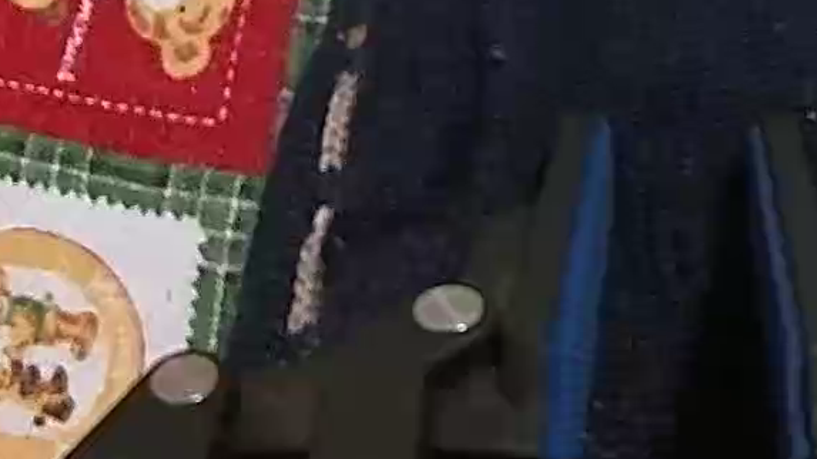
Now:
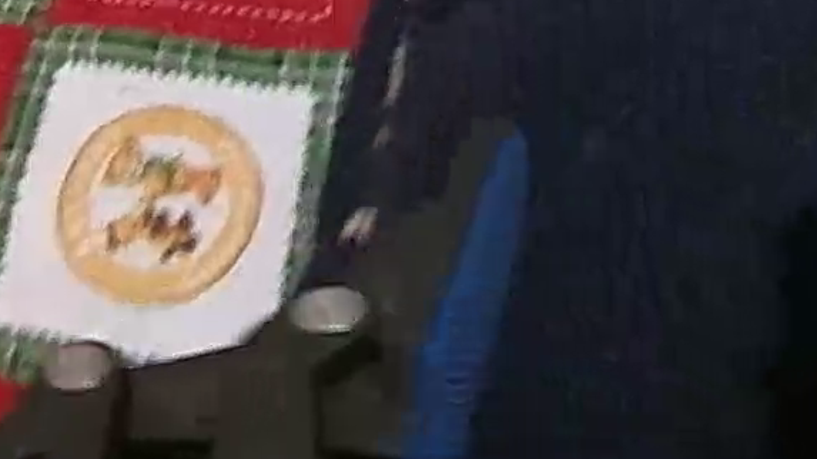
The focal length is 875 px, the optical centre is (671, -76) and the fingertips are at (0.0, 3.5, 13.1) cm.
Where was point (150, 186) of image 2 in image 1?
[17, 331]
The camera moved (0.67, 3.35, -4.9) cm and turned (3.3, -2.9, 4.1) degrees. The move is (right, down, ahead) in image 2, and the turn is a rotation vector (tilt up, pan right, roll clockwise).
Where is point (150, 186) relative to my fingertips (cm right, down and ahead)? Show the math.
In image 1: (17, 331)
Lens distortion: too large to triangulate
Estimated depth ≈ 16.9 cm
Right of the camera ≈ -12.0 cm
Down from the camera ≈ 6.0 cm
Offset = (right, down, depth) - fingertips = (-12.0, 6.0, 16.9) - (0.0, 3.5, 13.1) = (-12.0, 2.5, 3.8) cm
Would closing now pinch that exact spot? no
